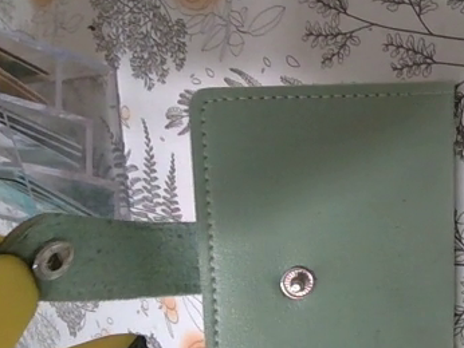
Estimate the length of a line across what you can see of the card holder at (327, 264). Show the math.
Actual span ~ 11.3 cm
Opposite edges: (35, 278), (455, 272)
Span in pixels = sqrt((455 - 35)**2 + (278 - 272)**2) = 420 px
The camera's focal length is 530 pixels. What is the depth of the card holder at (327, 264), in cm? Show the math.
Depth = focal length * actual span / span in pixels = 530 * 11.3 / 420 = 14.3 cm
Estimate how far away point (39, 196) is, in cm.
25.5
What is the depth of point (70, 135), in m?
0.261
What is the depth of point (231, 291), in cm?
13.8
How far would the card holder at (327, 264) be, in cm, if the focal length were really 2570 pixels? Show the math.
Depth = focal length * actual span / span in pixels = 2570 * 11.3 / 420 = 69.1 cm
